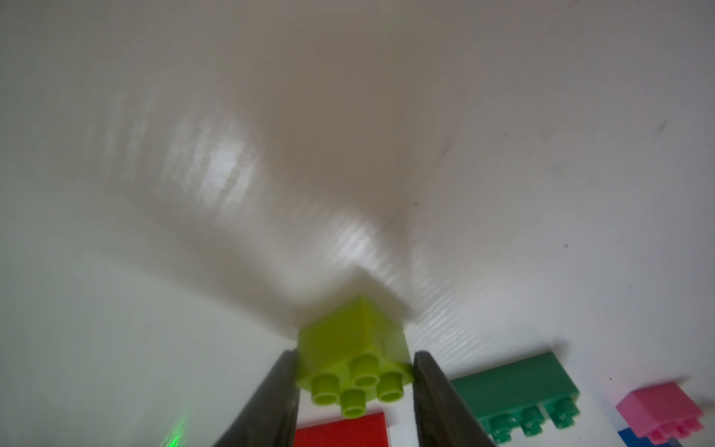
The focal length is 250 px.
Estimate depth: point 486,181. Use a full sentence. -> Relative to the camera, point 486,181 sits at a depth of 0.068 meters.
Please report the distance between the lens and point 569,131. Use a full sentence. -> Relative to the camera, point 569,131 sits at a depth of 0.062 meters.
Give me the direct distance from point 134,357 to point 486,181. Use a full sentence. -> The direct distance between point 134,357 and point 486,181 works out to 0.137 meters.
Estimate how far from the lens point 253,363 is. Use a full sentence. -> The z-distance from the camera to point 253,363 is 0.107 meters.
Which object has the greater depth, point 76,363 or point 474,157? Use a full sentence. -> Comparing point 76,363 with point 474,157, the object at greater depth is point 76,363.
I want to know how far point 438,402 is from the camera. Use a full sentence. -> The photo places point 438,402 at a depth of 0.069 meters.
